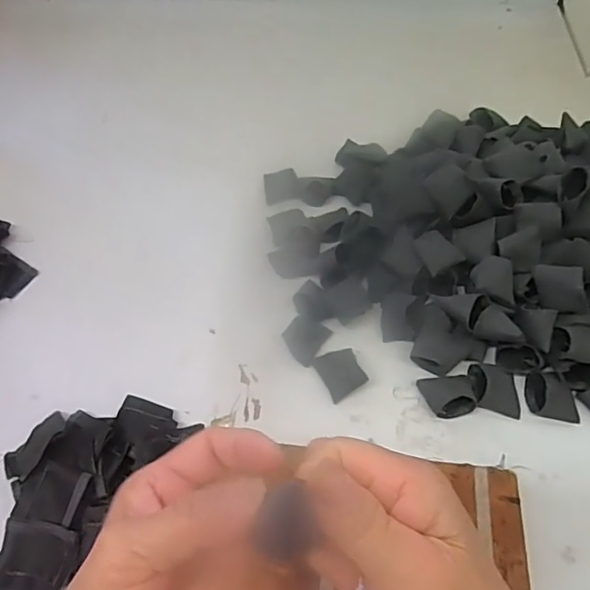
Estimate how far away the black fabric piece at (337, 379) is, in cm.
44.4
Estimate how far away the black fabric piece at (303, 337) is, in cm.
46.5
